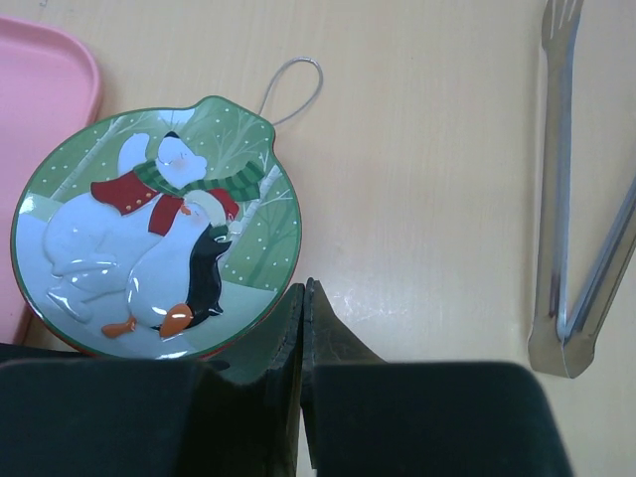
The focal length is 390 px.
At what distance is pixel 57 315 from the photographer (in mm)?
141

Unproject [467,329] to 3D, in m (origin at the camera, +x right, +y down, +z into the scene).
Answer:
(0.081, 0.048, 0.214)

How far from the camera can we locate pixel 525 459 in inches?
1.14

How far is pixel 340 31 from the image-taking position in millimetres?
248

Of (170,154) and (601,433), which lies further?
(601,433)

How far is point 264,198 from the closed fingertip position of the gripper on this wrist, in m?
0.047

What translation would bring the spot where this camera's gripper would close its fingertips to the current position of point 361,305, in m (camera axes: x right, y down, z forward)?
(0.027, 0.015, 0.058)

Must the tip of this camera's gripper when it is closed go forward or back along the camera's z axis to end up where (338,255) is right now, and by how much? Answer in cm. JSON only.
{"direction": "forward", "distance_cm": 6.2}

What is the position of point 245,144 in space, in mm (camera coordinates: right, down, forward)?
(-33, -43, 176)

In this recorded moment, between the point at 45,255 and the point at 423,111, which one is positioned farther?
the point at 423,111

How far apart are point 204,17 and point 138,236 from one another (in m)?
0.153

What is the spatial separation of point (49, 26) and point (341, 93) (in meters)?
0.161

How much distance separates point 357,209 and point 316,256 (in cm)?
3.6

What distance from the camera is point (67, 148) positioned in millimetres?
161

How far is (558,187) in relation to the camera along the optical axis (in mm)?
239

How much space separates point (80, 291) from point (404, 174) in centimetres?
17.3

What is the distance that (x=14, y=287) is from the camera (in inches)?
6.96

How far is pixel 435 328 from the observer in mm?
211

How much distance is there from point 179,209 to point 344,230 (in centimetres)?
9.0

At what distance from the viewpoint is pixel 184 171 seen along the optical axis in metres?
0.167

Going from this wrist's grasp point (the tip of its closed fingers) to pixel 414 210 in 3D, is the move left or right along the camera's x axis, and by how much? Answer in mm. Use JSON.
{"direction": "right", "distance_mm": 60}

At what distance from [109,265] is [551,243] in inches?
9.11

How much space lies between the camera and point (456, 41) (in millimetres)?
263

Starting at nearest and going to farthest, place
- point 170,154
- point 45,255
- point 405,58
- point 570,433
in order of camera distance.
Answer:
point 45,255 < point 170,154 < point 570,433 < point 405,58

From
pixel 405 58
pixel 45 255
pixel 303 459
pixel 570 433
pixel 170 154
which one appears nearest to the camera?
pixel 303 459

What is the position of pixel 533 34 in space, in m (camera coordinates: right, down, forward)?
(0.152, -0.148, 0.277)

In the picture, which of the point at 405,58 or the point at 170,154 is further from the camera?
the point at 405,58
